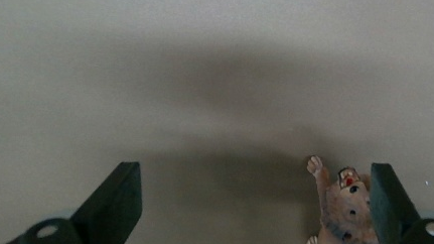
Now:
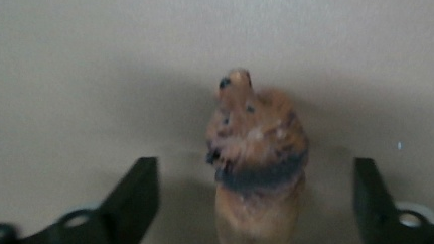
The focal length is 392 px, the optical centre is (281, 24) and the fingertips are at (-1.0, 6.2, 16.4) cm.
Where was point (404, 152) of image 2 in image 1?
[429, 186]
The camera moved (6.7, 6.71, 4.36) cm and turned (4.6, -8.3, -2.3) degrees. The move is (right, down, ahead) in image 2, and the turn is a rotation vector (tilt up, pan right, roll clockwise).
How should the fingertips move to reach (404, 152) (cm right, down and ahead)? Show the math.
In image 1: (429, 186)
Lens distortion: small
Without the rotation = (429, 186) rotated by (-4.6, 8.3, 2.3) degrees = (498, 245)
Parallax in x = 498 - 404 = 94 px
Pixels from centre = 498 - 281 = 217 px
Depth = (focal length * move right - pixels from centre * move ahead) / parallax = (392 * 6.7 - 217 * 4.36) / 94 = (2626.4 - 946.12) / 94 = 1680.28 / 94 = 17.9 cm
Right of the camera = (x - centre x) * depth / focal length = (404 - 281) * 17.9 / 392 = 5.6 cm
Down from the camera = (y - centre y) * depth / focal length = (152 - 24) * 17.9 / 392 = 5.8 cm
Offset = (right, down, depth) - fingertips = (5.6, 5.8, 17.9) - (-1.0, 6.2, 16.4) = (6.6, -0.4, 1.5) cm
Between the fingers? no
